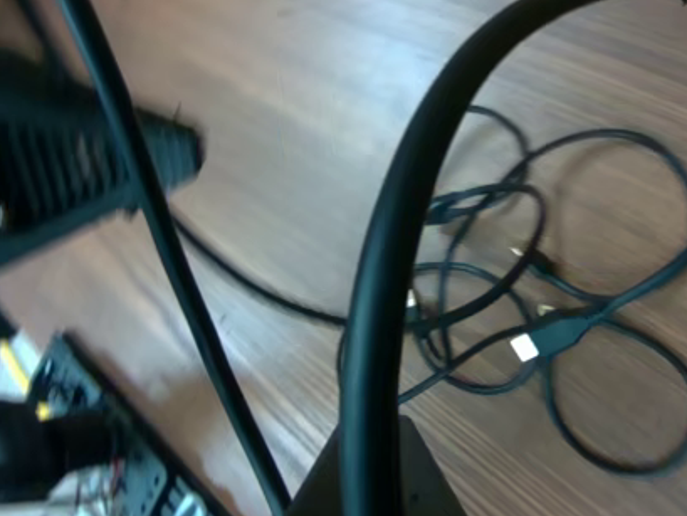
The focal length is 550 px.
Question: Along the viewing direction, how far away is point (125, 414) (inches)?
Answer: 23.2 in.

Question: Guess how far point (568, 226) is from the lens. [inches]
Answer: 14.9 in.

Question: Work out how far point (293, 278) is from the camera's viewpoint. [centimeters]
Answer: 50.4 cm.

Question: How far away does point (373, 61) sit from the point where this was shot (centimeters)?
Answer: 46.8 cm.

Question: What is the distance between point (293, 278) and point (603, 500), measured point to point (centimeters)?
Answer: 30.1 cm.

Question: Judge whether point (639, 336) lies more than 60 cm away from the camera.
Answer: No.

